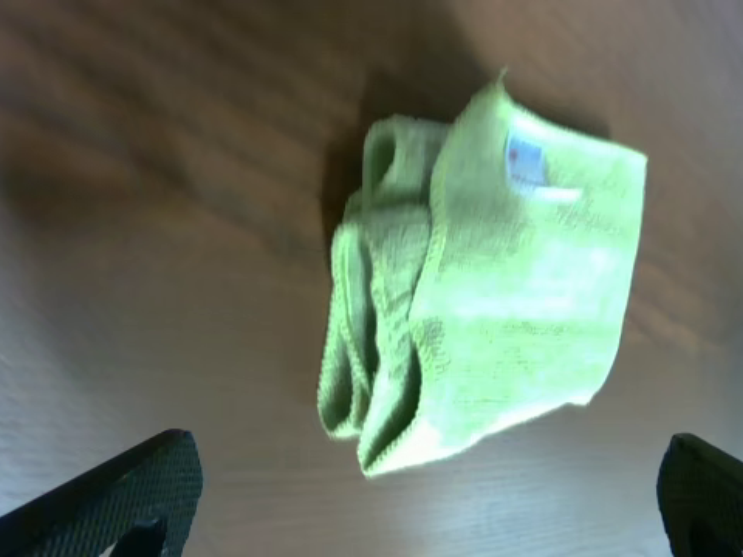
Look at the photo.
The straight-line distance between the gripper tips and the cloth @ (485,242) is 3in.
